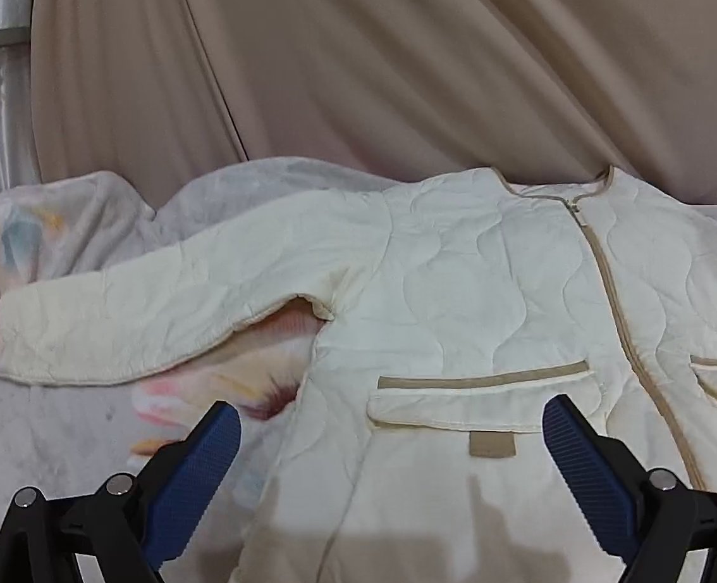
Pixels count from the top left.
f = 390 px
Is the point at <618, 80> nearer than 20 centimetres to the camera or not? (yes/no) No.
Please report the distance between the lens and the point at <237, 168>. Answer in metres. 0.496 metres.
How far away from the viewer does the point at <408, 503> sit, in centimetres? 18.2 centimetres.
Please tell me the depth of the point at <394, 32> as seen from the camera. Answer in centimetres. 36.7 centimetres.
